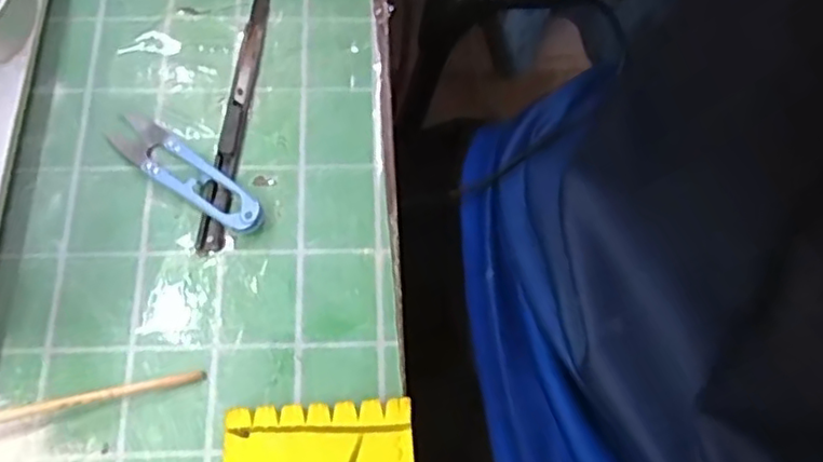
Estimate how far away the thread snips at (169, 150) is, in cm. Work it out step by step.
Endpoints: (119, 124), (260, 227)
Physical span ≈ 8.8 cm
Span in pixels = sqrt((260 - 119)^2 + (227 - 124)^2) = 175 px
Focal length ≈ 680 px
Depth = focal length * physical span / span in pixels = 680 * 8.8 / 175 = 34.2 cm
